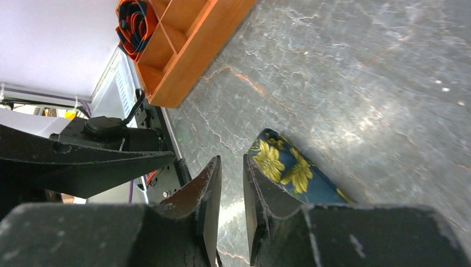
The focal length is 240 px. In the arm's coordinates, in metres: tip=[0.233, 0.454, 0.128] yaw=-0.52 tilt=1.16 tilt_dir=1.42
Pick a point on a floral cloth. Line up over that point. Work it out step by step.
Floral cloth: at (283, 164)
Where the gripper would land: (297, 162)
Error right in the picture ~ -0.008 m
Error up in the picture ~ -0.001 m
Picture right, in the arm's axes = (cos(yaw), sin(yaw)) = (cos(-0.52), sin(-0.52)) = (0.868, -0.497)
Picture up, in the arm's axes = (-sin(yaw), cos(yaw)) = (0.497, 0.868)
Move = error right * picture right + error up * picture up = -0.008 * (0.868, -0.497) + (-0.001) * (0.497, 0.868) = (-0.007, 0.003) m
Target = tip + move = (0.233, 0.454) + (-0.007, 0.003) = (0.226, 0.457) m
Length of the move = sqrt((-0.007)**2 + 0.003**2) = 0.008 m
Already lined up (within 0.02 m)? 0.008 < 0.02, so yes
